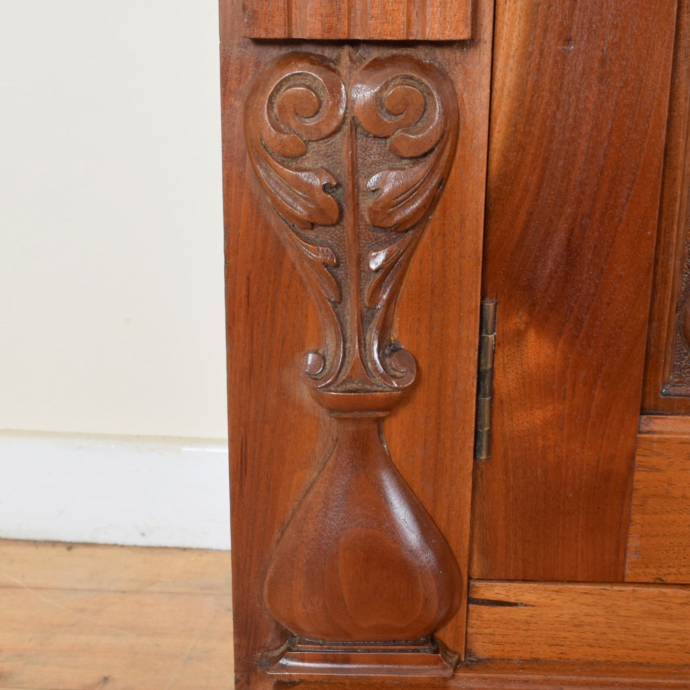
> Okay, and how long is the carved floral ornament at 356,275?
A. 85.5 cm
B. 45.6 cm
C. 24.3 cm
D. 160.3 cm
C
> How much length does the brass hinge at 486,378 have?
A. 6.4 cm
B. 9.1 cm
A
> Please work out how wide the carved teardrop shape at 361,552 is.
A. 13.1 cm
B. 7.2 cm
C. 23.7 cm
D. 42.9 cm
B
